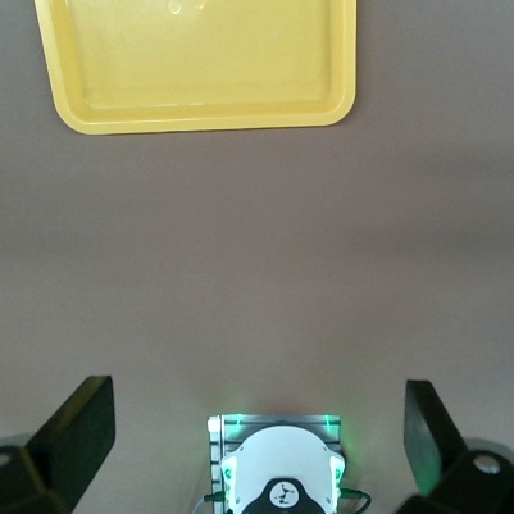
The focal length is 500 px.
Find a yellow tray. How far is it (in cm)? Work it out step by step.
Position in the image: (192, 14)
Opposite edges: (37, 16), (355, 16)
Span in the image = 355 − 37 = 318 px
Physical span ≈ 33.6 cm
Distance = focal length × physical span / span in the image = 500 × 33.6 / 318 = 52.8 cm
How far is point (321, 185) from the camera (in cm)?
61.3
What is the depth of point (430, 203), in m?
0.624
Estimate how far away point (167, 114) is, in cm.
57.0
